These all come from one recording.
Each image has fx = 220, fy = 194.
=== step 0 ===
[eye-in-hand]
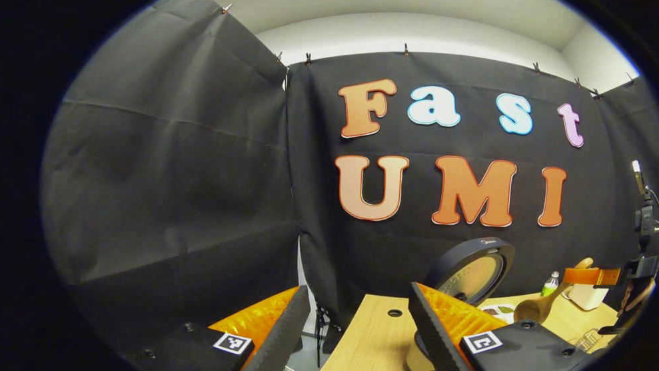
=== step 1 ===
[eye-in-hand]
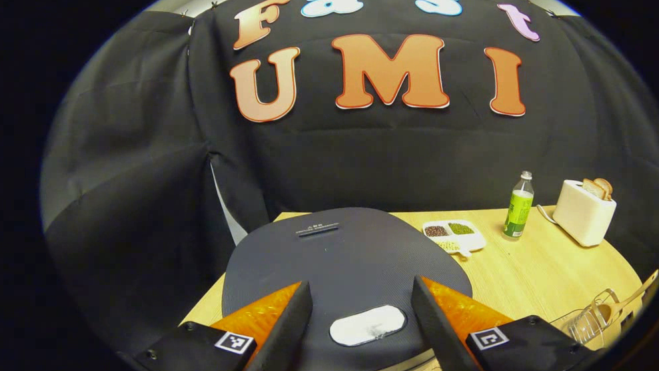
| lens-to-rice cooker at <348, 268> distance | 17 centimetres |
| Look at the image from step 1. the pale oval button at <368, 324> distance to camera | 11 centimetres |
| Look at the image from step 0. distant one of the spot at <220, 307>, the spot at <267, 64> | the spot at <267, 64> |
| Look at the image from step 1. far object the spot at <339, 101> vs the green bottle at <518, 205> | the spot at <339, 101> |
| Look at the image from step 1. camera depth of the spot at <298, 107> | 68 centimetres |
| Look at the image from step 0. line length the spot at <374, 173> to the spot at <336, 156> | 19 centimetres |
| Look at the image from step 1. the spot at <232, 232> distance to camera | 97 centimetres |
